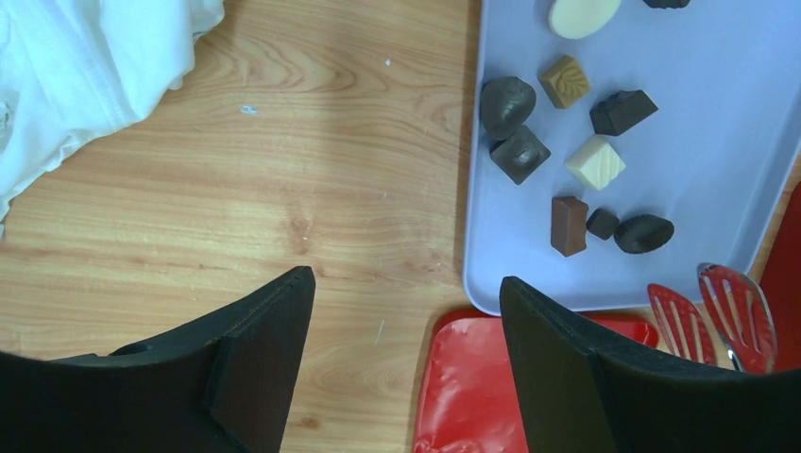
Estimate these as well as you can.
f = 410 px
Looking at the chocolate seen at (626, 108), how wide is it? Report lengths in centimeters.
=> about 2.2cm
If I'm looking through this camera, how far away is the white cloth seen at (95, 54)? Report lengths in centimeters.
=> about 16.4cm
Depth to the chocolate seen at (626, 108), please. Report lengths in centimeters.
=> about 22.7cm
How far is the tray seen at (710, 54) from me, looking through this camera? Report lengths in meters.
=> about 0.245m
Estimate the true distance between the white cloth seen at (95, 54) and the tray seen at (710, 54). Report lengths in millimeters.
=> about 323mm
